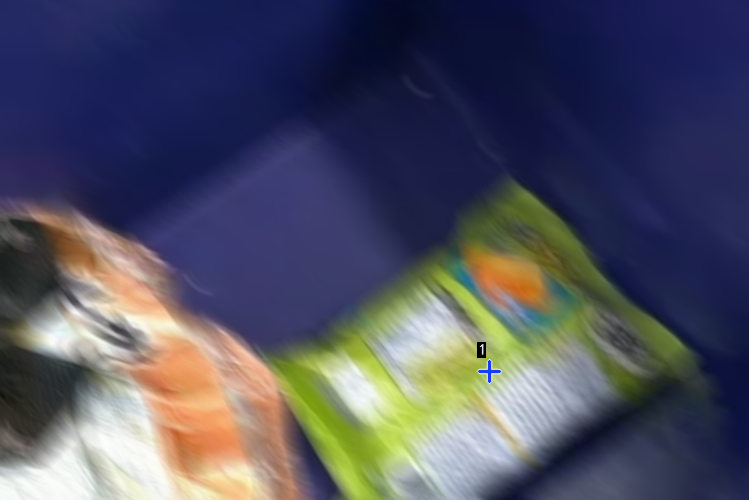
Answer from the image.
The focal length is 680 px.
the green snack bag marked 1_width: 0.08 metres.
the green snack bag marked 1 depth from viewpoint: 0.26 metres.
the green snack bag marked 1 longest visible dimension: 0.14 metres.
